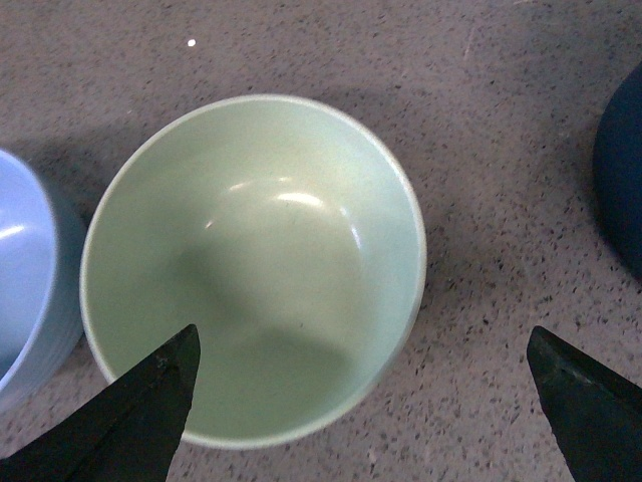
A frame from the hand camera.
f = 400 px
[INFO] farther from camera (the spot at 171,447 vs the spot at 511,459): The spot at 511,459
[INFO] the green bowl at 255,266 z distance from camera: 7.8 in
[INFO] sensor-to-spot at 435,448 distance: 6.7 in
